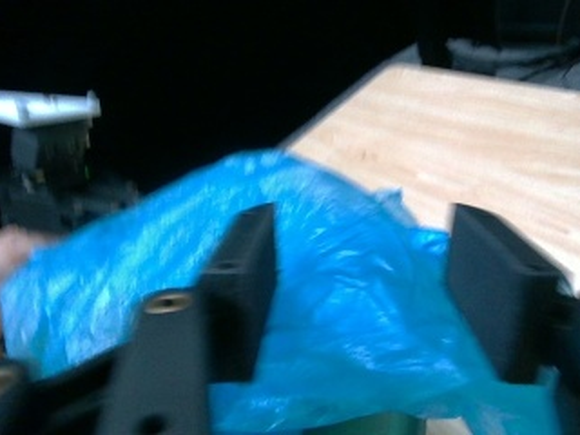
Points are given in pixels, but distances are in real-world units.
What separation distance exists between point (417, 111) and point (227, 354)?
0.540 m

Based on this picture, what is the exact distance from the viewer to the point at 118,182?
0.320 metres

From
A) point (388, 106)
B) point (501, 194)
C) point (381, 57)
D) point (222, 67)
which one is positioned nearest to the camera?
point (501, 194)

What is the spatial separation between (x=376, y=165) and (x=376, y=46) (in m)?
1.175

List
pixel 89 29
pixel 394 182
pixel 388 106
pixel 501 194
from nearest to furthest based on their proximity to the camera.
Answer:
pixel 501 194 < pixel 394 182 < pixel 388 106 < pixel 89 29

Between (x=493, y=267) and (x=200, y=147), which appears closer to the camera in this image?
(x=493, y=267)

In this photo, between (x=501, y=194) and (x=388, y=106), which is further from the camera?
(x=388, y=106)

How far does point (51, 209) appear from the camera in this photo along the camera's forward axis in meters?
0.272

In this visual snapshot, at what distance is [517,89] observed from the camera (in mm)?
484

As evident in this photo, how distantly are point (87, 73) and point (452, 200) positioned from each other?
99.3 centimetres

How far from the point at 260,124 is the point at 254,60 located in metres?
0.210

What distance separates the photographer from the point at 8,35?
92.4cm

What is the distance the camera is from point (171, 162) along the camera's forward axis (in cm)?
127.9

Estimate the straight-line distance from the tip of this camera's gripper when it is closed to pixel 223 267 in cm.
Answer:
4.6

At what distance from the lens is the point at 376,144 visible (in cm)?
54.1

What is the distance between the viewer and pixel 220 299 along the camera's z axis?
0.076 m

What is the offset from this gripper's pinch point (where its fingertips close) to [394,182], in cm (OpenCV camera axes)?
(11.0, -5.2, 36.2)

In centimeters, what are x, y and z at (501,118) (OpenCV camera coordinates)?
(26.0, -12.2, 46.2)

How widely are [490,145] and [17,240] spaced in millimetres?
463

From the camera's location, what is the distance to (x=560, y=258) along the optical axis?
0.316m

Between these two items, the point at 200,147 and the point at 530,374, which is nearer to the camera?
the point at 530,374

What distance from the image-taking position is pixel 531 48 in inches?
54.16

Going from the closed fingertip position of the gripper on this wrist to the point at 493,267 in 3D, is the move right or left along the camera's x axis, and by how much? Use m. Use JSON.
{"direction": "right", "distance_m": 0.023}

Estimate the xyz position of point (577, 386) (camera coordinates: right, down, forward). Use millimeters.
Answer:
(47, 28, 59)

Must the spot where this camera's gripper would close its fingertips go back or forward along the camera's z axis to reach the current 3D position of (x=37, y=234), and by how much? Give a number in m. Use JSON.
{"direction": "forward", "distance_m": 0.168}

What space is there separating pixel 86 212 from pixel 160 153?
1.011 m

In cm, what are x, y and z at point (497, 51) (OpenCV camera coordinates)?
(80.1, -64.1, 144.9)
